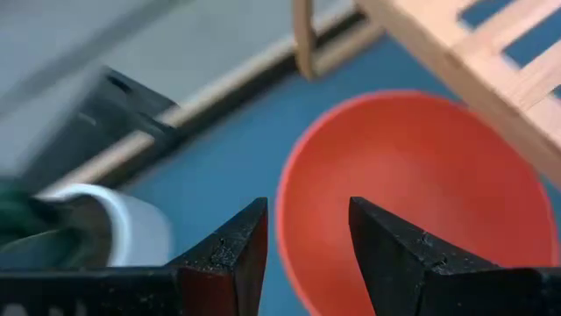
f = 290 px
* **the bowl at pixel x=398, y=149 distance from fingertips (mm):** 133
